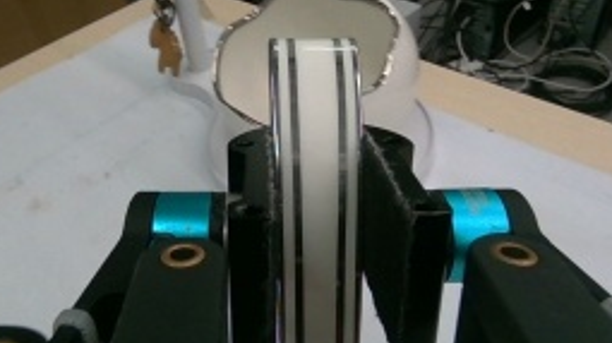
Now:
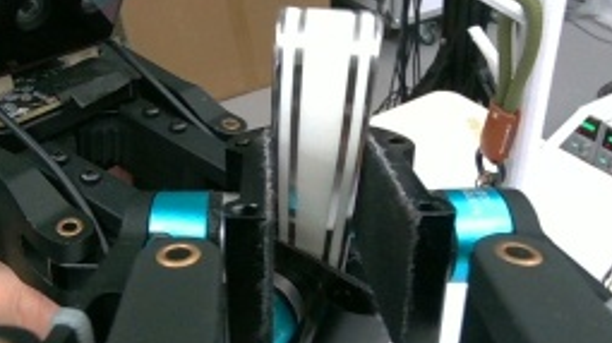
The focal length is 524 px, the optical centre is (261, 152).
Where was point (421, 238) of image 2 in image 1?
on the gripper
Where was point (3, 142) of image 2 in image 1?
out of view
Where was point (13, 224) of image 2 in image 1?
out of view
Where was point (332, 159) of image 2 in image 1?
moved
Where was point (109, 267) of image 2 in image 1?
on the gripper
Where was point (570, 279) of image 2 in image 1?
on the gripper
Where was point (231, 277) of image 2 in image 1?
on the gripper
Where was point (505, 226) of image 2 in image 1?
on the gripper
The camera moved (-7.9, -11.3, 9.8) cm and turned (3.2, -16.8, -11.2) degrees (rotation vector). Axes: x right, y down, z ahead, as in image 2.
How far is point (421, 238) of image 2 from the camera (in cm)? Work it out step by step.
In image 1: it moves with the camera, so can't triangulate
Depth by eye ≈ 7.5 cm
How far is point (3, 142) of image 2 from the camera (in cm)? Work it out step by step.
In image 1: out of view, so can't triangulate
Depth by eye ≈ 14.2 cm
